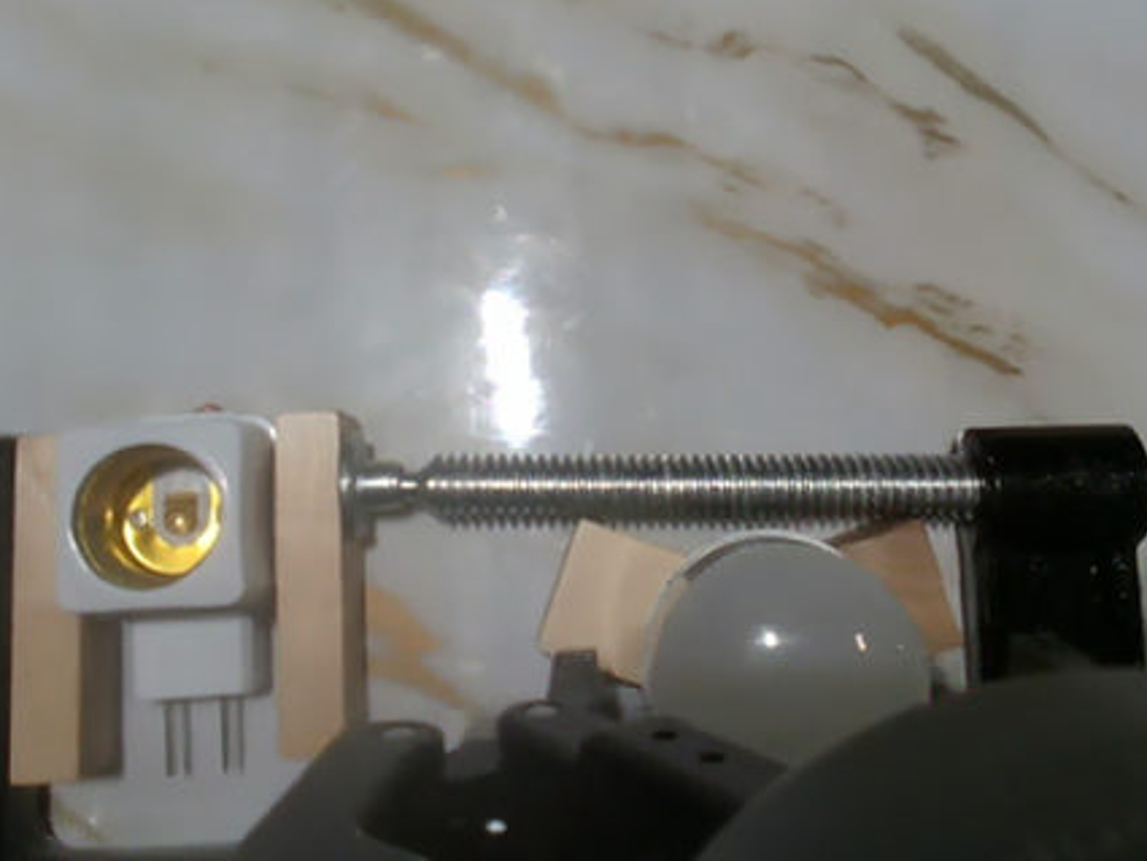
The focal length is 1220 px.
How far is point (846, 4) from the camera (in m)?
0.316
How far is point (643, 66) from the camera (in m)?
0.312
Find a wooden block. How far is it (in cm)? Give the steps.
Pixel: (317, 560)
Endpoints: (277, 586), (363, 584)
Size in the image = √((363 − 277)² + (586 − 584)²) = 86 px
Actual size ≈ 2.0 cm
Depth = focal length × actual size ÷ size in the image = 1220 × 2.0 ÷ 86 = 28.4 cm
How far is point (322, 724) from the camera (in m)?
0.271
